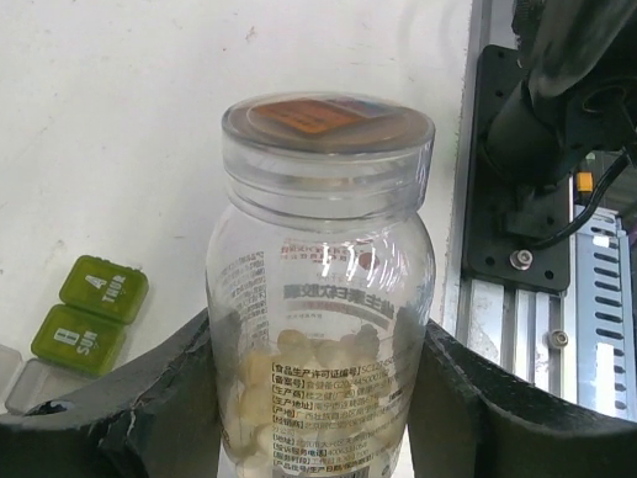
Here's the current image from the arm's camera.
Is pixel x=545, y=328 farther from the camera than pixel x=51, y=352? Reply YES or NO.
YES
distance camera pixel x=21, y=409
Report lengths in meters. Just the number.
0.229
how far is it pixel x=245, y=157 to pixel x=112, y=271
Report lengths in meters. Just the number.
0.208
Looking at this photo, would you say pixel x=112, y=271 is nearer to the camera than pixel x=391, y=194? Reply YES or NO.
NO
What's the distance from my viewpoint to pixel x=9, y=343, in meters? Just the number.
0.260
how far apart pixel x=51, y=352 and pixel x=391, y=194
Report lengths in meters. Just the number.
0.226
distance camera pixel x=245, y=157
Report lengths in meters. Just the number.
0.078
